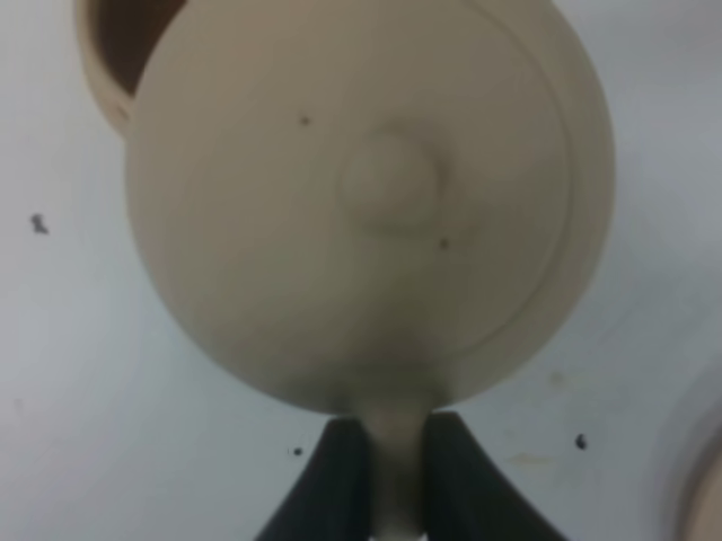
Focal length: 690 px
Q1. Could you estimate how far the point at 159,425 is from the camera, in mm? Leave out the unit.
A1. 208

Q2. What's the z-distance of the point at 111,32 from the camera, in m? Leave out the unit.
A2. 0.156

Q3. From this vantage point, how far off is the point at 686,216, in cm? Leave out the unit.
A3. 23.6

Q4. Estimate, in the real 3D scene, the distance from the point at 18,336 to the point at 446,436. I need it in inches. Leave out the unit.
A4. 5.7

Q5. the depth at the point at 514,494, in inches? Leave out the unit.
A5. 3.5

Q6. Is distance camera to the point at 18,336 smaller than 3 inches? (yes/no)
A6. no

